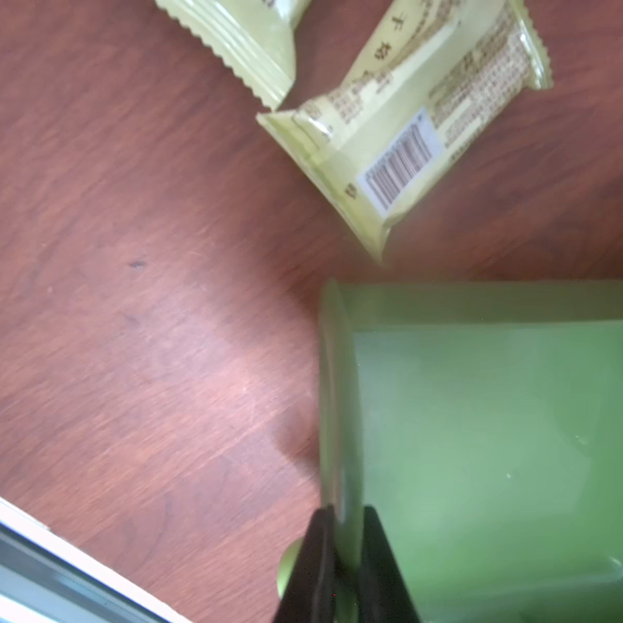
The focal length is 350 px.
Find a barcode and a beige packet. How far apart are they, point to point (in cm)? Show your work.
Barcode: pixel (414, 148), depth ~ 10.5 cm
Beige packet: pixel (449, 57), depth ~ 9.6 cm
Offset across the image ~ 2.1 cm
Depth offset = 10.5 - 9.6 = 0.9 cm
Distance = sqrt(offset across the image**2 + depth offset**2) = sqrt(2.1**2 + 0.9**2) = 2.3 cm
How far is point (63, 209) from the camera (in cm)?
10.7
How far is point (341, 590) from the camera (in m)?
0.073
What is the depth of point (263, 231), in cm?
12.1
